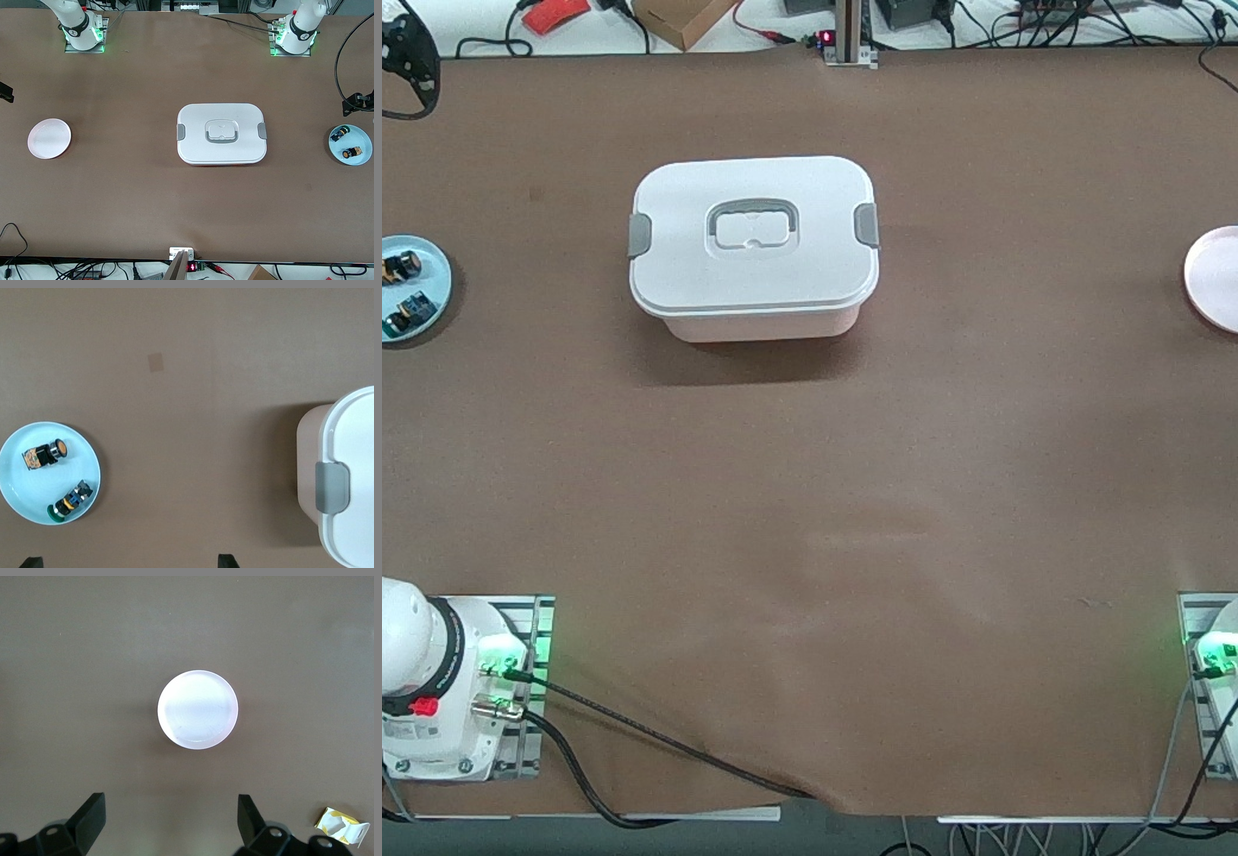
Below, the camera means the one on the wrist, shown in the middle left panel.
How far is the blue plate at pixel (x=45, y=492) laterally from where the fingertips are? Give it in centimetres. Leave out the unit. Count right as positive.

-18.4

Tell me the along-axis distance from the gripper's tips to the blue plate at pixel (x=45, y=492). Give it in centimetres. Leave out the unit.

36.9

